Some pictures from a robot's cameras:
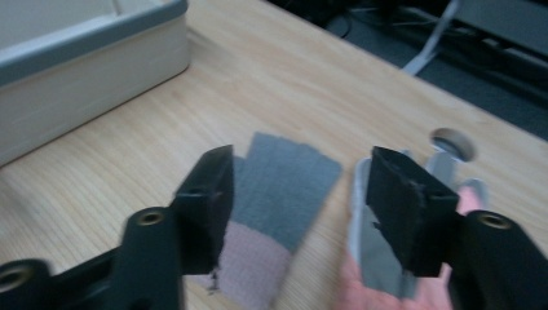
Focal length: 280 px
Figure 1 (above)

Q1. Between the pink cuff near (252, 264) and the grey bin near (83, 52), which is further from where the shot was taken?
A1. grey bin

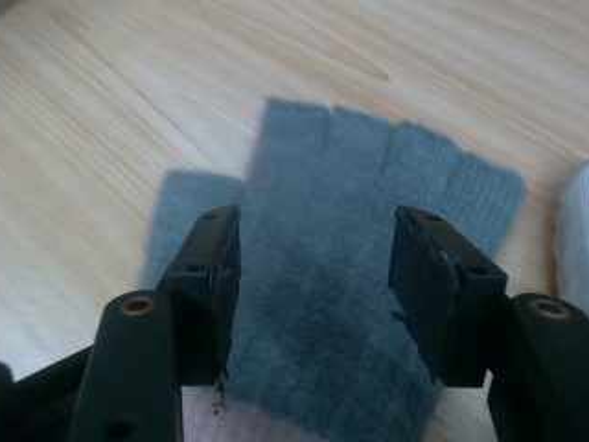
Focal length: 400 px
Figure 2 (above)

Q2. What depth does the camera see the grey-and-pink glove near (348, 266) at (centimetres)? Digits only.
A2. 11

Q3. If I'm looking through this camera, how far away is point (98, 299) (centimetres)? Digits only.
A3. 13

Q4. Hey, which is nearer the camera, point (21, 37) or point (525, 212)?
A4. point (525, 212)

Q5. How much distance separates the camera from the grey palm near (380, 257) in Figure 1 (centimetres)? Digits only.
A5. 19

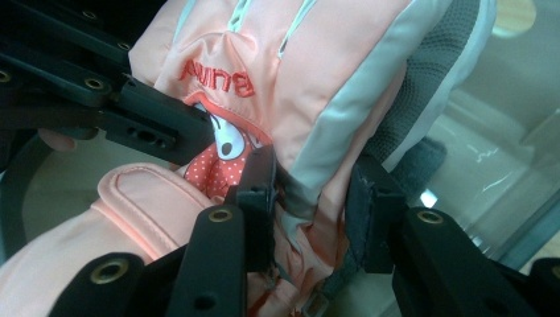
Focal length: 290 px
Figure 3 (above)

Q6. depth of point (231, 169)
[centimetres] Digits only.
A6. 9

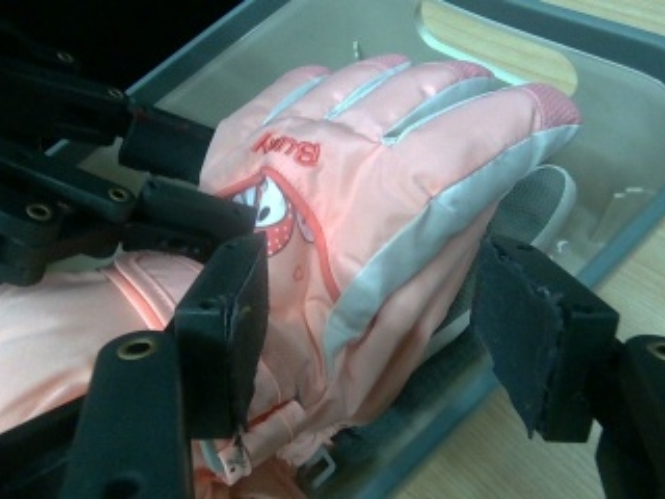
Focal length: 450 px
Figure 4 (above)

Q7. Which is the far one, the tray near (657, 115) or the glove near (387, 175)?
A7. tray

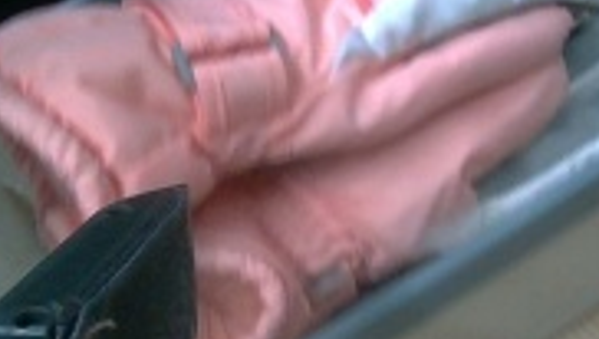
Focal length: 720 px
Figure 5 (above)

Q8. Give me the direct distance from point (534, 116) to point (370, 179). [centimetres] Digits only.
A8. 5

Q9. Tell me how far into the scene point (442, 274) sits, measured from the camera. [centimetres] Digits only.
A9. 16

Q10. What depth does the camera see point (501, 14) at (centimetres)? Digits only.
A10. 20

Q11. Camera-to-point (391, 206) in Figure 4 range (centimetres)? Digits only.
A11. 10

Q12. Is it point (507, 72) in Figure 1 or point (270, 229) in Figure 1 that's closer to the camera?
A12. point (270, 229) in Figure 1

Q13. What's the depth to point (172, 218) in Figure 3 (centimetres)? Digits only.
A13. 8

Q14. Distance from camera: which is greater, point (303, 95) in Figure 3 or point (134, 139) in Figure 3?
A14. point (134, 139) in Figure 3

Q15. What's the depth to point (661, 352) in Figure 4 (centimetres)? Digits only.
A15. 7

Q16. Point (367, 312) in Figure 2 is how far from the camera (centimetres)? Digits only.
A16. 10

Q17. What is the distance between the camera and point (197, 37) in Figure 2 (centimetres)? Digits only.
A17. 17

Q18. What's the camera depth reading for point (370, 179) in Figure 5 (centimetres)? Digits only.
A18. 20

